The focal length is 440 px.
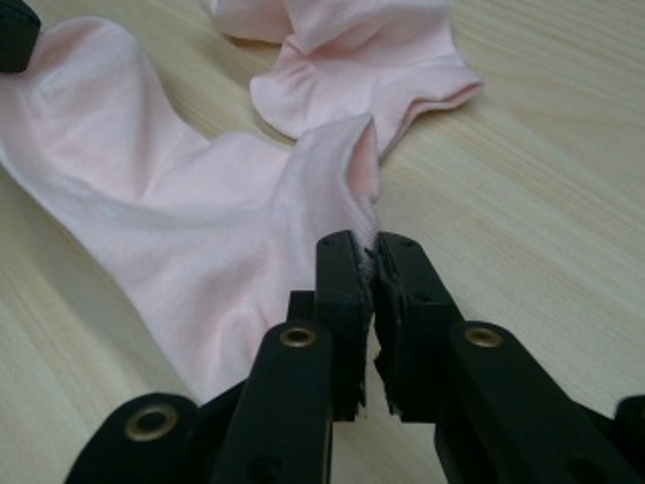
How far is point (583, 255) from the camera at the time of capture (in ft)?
0.506

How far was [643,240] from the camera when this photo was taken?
6.08 inches

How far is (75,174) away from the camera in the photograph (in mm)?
164

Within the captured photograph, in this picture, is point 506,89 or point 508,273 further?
point 506,89

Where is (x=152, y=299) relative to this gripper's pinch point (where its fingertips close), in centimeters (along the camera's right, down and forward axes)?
(-5.6, 0.9, 0.7)

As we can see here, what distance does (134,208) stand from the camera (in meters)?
0.161

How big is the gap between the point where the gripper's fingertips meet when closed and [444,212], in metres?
0.068

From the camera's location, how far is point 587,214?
0.528ft

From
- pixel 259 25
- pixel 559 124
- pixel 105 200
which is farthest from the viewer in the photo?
pixel 259 25

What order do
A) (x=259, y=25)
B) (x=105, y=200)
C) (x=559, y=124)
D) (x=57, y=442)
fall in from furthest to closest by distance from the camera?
1. (x=259, y=25)
2. (x=559, y=124)
3. (x=105, y=200)
4. (x=57, y=442)

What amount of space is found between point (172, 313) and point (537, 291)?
4.66 inches

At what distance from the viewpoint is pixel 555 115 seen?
7.23 inches

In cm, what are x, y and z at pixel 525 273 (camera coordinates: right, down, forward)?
(7.1, 1.1, 15.3)

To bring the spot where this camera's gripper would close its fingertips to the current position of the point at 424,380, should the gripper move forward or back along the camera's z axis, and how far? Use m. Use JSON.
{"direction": "back", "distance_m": 0.039}

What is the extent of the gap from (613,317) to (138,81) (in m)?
0.195

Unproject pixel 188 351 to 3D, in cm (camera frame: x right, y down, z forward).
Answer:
(-3.4, 2.8, 11.2)

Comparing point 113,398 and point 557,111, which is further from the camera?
point 557,111

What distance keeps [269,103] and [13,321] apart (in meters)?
0.132

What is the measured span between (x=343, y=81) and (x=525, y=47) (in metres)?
0.088

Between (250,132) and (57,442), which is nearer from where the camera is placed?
(57,442)

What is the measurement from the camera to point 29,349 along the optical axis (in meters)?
0.157

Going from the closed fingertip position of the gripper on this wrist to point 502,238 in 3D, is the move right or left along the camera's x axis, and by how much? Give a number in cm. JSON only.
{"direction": "right", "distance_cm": 5.6}

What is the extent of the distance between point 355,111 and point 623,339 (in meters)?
0.131

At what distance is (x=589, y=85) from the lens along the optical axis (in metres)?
0.190

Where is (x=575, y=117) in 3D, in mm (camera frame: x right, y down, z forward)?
(106, -52, 182)

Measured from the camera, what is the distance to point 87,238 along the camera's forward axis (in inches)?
5.32

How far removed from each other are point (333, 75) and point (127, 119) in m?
0.090
